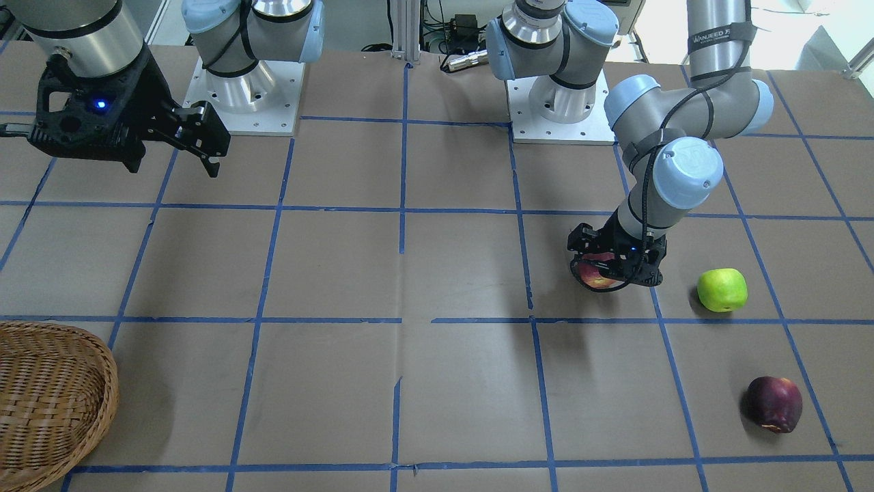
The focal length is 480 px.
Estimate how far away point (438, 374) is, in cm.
80.7
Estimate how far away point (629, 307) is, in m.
0.887
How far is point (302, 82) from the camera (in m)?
1.135
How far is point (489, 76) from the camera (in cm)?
117.2
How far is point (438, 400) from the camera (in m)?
0.784
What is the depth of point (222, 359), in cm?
80.2
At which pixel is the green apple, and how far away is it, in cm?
(718, 290), 84.1 cm
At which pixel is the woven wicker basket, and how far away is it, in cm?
(59, 385), 75.3 cm
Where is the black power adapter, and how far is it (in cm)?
(464, 28), 222.9 cm
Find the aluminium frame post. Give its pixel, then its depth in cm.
(405, 13), 108.7 cm
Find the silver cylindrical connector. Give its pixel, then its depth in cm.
(476, 59), 117.8 cm
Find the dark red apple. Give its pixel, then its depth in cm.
(774, 404), 74.7 cm
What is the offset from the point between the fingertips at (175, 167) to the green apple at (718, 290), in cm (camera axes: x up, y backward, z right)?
-16.9, -27.5, 80.9
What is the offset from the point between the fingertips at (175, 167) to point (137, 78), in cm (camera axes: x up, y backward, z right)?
5.4, 14.5, 4.7
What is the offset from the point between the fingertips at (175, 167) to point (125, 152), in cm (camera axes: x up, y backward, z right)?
-1.6, 16.5, 4.9
